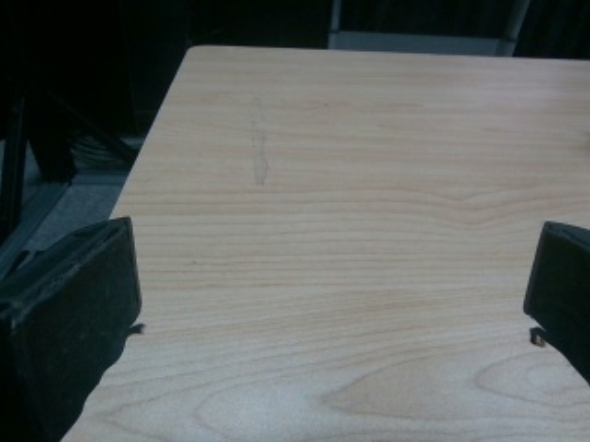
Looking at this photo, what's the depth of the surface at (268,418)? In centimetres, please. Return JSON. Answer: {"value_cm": 12.9}
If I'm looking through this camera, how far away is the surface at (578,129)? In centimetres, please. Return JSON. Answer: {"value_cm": 34.2}
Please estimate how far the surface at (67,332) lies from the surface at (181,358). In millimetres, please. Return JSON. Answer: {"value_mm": 87}
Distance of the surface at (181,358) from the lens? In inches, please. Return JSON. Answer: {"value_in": 5.7}
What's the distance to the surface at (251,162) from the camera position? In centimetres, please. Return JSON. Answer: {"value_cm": 26.5}
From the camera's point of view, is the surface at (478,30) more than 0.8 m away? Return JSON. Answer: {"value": true}
